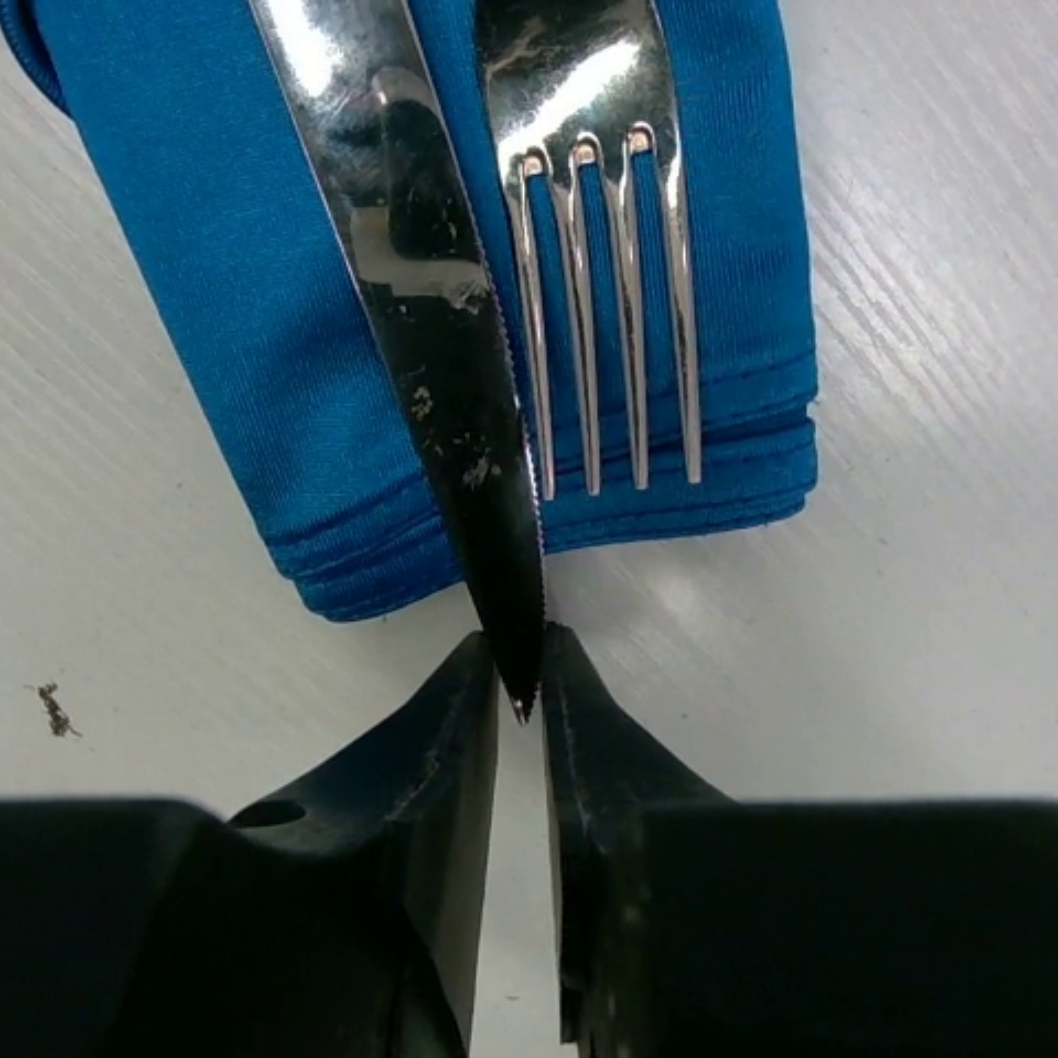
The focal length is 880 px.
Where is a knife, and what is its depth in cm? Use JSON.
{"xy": [349, 60], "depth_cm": 10.0}
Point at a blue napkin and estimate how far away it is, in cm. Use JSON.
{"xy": [166, 87], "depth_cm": 10.2}
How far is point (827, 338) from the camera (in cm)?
12.8
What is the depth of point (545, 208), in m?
0.11
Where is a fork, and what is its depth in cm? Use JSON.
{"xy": [578, 78], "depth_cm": 10.2}
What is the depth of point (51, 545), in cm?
14.5
